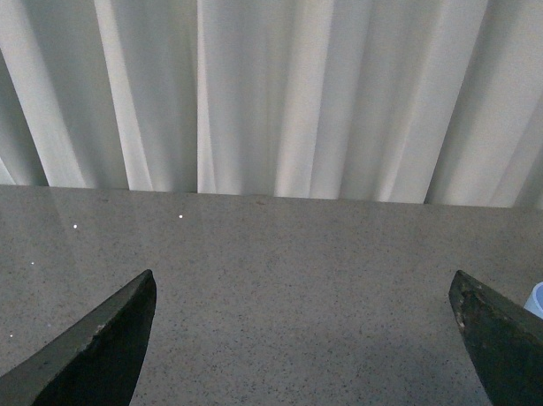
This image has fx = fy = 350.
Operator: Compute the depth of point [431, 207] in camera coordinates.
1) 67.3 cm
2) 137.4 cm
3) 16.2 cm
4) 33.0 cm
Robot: 1
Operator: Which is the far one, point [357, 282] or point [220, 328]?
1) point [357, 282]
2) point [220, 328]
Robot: 1
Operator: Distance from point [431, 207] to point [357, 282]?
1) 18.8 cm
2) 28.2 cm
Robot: 2
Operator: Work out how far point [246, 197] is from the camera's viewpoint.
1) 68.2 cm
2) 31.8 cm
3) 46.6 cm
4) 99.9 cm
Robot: 1
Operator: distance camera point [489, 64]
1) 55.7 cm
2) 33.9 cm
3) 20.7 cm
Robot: 1
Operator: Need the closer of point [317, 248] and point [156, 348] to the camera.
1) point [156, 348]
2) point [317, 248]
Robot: 1
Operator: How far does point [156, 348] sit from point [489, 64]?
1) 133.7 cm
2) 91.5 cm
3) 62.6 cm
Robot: 3
